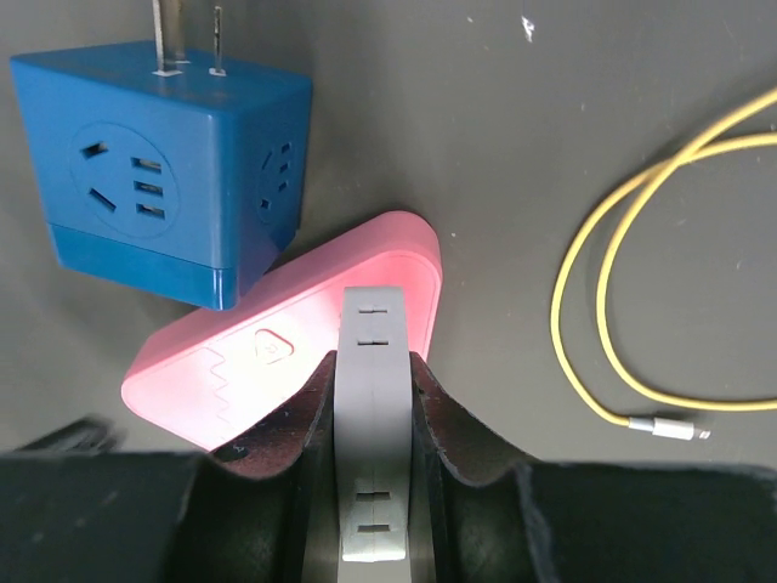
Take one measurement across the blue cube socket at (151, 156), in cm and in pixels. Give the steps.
Physical size ~ 6.0 cm
Opposite edges: (126, 284), (167, 80)
Size in the image = sqrt((167 - 126)**2 + (284 - 80)**2) = 208 px
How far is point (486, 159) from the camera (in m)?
0.161
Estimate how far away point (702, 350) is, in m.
0.182
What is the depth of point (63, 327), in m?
0.245
